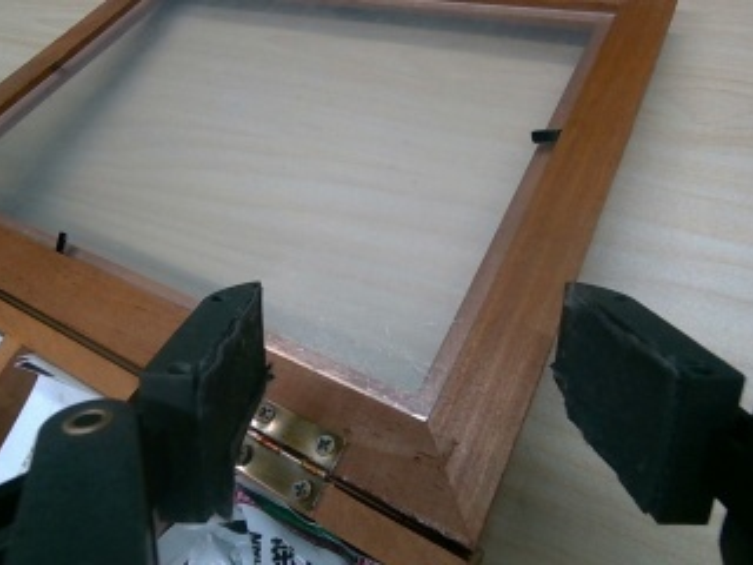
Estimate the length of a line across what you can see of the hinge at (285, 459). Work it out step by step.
Physical size ≈ 1.5 cm
Endpoints: (271, 488), (306, 419)
Size in pixels = √((306 − 271)² + (488 − 419)²) = 77 px
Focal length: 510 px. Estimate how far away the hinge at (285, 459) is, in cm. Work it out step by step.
Distance = focal length × physical size ÷ size in pixels = 510 × 1.5 ÷ 77 = 9.9 cm
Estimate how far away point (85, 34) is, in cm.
24.3
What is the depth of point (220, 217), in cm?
20.6
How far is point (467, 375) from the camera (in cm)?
10.9
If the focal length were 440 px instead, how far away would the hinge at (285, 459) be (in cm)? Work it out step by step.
Distance = focal length × physical size ÷ size in pixels = 440 × 1.5 ÷ 77 = 8.6 cm
